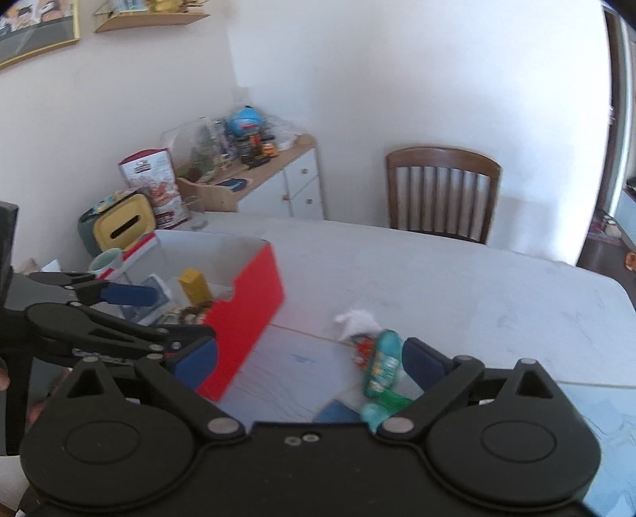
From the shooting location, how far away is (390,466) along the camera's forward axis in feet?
0.148

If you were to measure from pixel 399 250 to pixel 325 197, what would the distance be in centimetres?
88.0

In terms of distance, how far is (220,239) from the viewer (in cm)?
45.8

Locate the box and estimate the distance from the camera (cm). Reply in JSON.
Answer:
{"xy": [247, 330], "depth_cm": 38.4}

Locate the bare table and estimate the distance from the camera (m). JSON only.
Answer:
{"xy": [437, 278], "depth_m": 0.463}

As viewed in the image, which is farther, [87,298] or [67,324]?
[87,298]

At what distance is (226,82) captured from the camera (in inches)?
42.62

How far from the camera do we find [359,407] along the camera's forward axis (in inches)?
12.30

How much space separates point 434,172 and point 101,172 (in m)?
1.157

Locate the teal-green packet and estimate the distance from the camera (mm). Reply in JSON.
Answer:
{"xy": [382, 366], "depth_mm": 300}

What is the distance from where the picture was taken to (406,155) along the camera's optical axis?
100.1cm

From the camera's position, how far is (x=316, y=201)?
4.238 ft

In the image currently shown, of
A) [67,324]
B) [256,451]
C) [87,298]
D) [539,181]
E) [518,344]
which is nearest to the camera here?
[256,451]

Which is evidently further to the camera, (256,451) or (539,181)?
(539,181)

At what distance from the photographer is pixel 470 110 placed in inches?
34.12

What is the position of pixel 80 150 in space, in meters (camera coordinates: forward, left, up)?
(0.603, 0.664, 0.348)

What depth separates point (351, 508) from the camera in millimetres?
36

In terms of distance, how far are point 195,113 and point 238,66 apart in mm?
349

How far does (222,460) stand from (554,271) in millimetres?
611

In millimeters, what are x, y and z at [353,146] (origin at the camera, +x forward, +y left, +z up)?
(1157, -176, 520)
